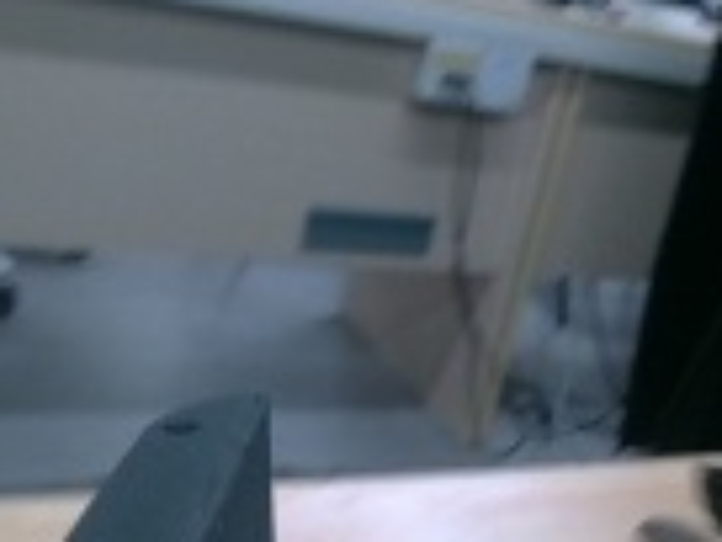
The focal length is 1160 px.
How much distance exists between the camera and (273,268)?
102.14 inches

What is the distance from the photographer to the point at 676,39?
6.031 feet

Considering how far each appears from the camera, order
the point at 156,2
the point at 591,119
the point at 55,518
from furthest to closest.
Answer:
the point at 591,119 > the point at 156,2 > the point at 55,518

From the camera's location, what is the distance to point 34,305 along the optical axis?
2164 mm

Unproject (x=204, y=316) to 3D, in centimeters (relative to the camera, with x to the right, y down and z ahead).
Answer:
(-30.2, 9.4, 228.9)

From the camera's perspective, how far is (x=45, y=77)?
4.947ft

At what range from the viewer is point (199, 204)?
5.426 feet

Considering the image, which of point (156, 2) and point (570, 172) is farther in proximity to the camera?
point (570, 172)

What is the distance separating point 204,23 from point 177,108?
0.116 m

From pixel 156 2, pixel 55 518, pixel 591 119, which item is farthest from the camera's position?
pixel 591 119

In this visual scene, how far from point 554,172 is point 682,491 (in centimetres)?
121.0

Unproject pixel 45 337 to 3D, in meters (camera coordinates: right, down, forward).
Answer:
(-0.547, 0.121, 2.051)

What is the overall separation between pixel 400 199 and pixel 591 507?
1.167 meters

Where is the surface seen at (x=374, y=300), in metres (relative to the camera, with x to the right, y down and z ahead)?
(0.030, 0.062, 2.288)

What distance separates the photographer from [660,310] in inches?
68.57

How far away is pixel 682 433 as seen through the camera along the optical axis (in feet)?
5.745

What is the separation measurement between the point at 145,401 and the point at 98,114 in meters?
0.553

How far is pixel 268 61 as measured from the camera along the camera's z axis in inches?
63.18

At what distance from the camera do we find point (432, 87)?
1.699 metres

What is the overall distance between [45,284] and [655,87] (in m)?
1.197

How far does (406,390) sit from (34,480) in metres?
0.757
